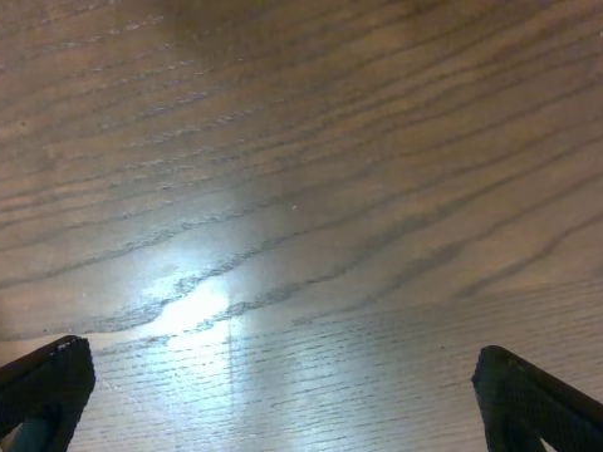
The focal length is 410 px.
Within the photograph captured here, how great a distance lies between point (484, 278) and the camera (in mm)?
197

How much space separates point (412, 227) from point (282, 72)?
0.088 m

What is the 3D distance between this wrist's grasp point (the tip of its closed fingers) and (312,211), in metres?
0.097

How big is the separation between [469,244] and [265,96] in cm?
11.3

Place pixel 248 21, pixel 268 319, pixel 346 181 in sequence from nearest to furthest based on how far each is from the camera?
pixel 248 21 < pixel 346 181 < pixel 268 319

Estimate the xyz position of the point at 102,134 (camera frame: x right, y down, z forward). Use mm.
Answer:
(-84, -38, 166)

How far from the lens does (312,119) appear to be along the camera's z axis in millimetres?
168

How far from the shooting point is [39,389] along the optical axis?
0.076 meters

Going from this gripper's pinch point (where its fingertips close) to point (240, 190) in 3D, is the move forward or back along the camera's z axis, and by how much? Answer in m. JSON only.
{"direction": "forward", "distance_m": 0.082}

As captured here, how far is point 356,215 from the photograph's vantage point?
0.601 ft

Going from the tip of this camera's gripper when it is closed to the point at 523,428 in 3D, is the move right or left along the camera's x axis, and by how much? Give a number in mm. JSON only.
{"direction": "right", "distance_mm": 50}

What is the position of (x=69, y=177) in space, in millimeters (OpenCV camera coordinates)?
(-101, -21, 171)

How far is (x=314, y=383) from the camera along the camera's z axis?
215 millimetres

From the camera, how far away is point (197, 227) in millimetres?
182

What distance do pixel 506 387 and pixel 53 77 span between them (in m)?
0.184

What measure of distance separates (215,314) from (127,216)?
6.3 centimetres

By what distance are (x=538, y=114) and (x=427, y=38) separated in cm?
5.7

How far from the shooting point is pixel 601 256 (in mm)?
196

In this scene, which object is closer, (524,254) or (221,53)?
(221,53)

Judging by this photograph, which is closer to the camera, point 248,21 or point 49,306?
point 248,21

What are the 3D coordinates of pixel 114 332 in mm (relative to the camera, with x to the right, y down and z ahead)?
(-94, 53, 200)

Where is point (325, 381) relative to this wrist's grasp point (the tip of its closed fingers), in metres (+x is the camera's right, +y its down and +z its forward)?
(0.018, 0.047, 0.120)

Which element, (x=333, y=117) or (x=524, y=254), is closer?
(x=333, y=117)

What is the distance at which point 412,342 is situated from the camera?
20.9 centimetres

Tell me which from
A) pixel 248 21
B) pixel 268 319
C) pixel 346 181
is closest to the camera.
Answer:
pixel 248 21

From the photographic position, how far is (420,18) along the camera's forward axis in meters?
0.156

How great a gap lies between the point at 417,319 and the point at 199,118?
139mm
